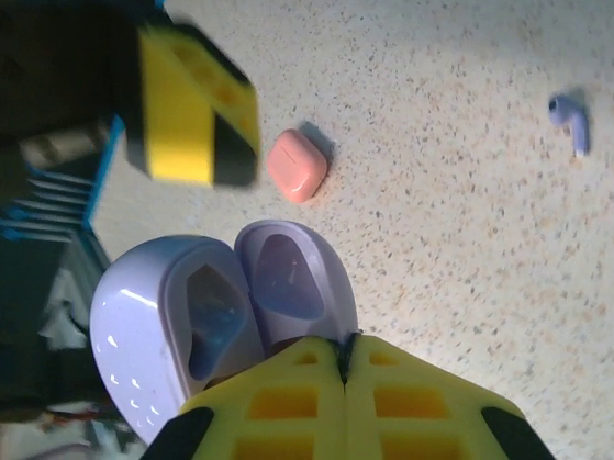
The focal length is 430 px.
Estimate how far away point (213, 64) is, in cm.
15.0
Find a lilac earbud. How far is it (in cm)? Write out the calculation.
Location: (566, 111)
Endpoints: (554, 96), (589, 143)
Size in the image = √((589 − 554)² + (143 − 96)²) = 59 px
Real size ≈ 2.8 cm
Distance = focal length × real size / size in the image = 430 × 2.8 / 59 = 20.4 cm
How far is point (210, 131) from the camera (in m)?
0.141
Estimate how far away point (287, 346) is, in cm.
8.9
